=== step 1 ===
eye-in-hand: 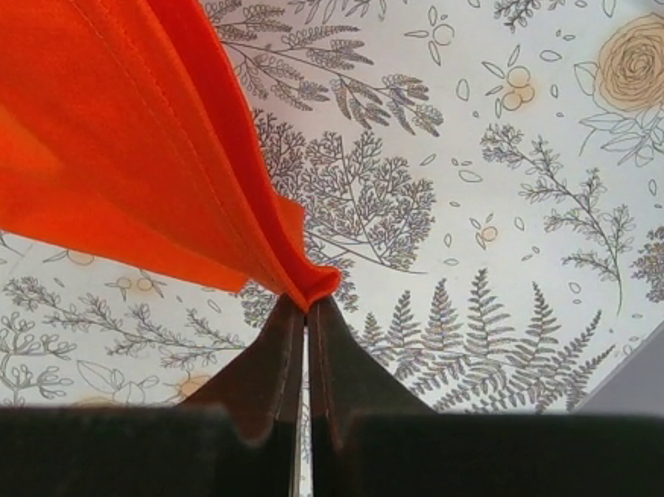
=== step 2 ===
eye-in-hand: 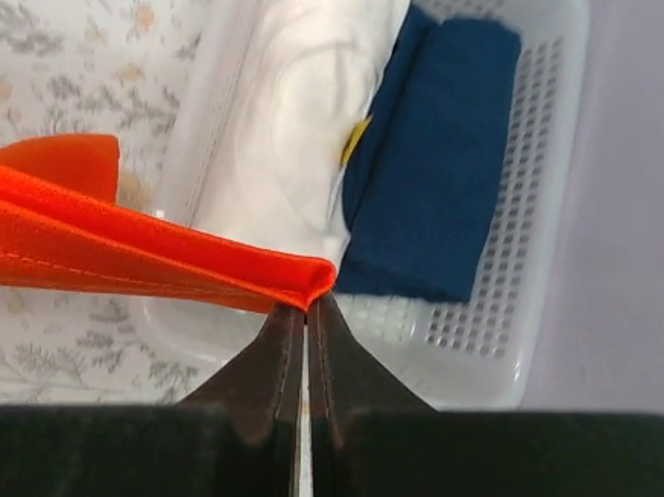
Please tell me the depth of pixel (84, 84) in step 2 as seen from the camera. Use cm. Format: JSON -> {"result_cm": 42.7}
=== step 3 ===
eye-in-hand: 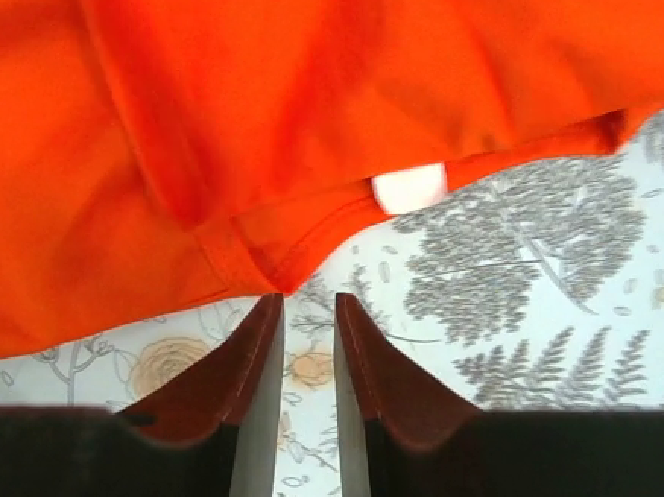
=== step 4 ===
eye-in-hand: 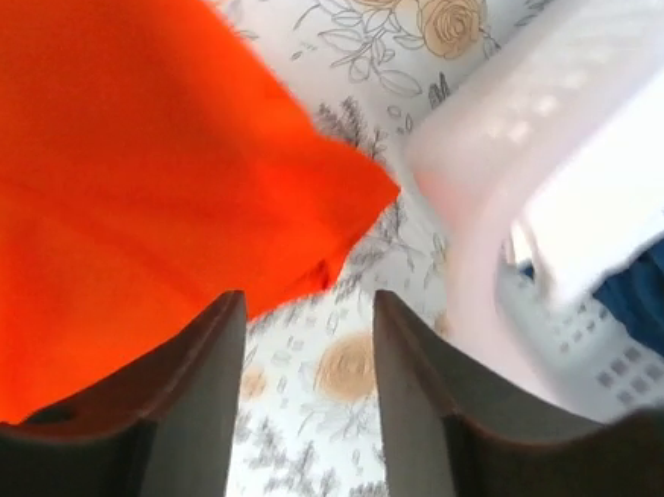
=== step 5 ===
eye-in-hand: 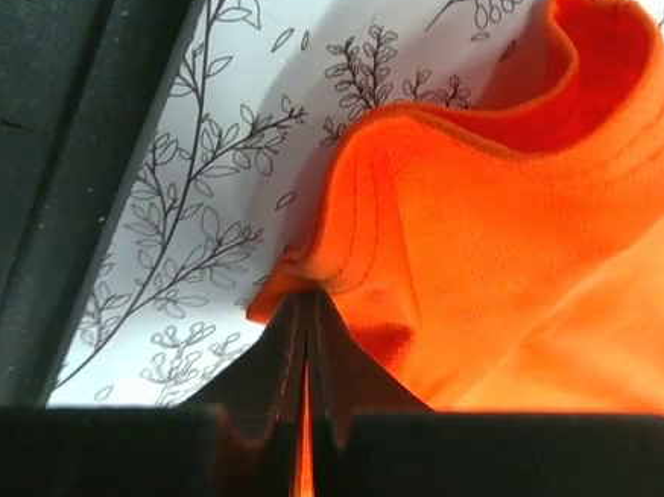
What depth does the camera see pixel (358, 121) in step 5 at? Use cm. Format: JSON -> {"result_cm": 12.0}
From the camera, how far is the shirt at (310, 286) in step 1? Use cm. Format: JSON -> {"result_cm": 13.6}
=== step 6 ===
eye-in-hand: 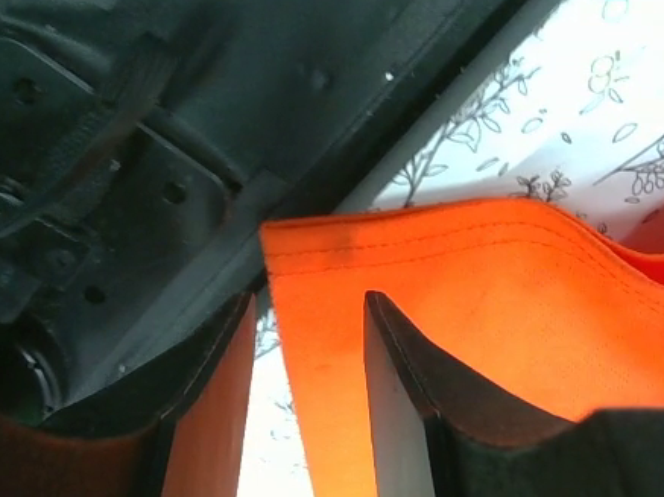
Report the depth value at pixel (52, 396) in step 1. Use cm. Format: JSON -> {"result_cm": 29.4}
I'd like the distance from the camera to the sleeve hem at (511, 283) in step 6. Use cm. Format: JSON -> {"result_cm": 16.2}
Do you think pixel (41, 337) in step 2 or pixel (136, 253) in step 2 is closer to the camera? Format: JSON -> {"result": "pixel (136, 253) in step 2"}
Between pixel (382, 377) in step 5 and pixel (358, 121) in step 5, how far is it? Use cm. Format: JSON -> {"result_cm": 5.3}
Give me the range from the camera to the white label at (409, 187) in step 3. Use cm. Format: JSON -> {"result_cm": 22.0}
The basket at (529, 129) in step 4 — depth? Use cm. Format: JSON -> {"result_cm": 15.8}
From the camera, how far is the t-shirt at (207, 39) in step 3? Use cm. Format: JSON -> {"result_cm": 19.6}
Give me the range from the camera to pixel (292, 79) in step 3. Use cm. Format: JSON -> {"result_cm": 20.3}
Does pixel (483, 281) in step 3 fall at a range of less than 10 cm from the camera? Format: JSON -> {"result": false}
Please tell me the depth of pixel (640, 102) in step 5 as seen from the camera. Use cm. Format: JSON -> {"result_cm": 9.9}
